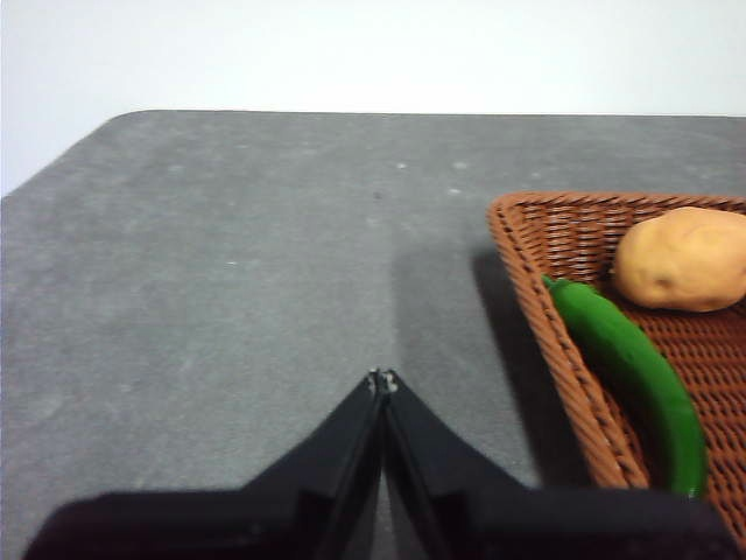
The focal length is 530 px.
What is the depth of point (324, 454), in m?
0.089
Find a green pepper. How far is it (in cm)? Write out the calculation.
Location: (630, 368)
Edges: (613, 391), (668, 361)
Apparent span = sqrt((668 - 613)**2 + (391 - 361)**2) = 63 px
True span ~ 3.0 cm
Depth = focal length * true span / apparent span = 530 * 3.0 / 63 = 25.2 cm
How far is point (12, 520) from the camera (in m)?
0.223
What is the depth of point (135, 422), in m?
0.269
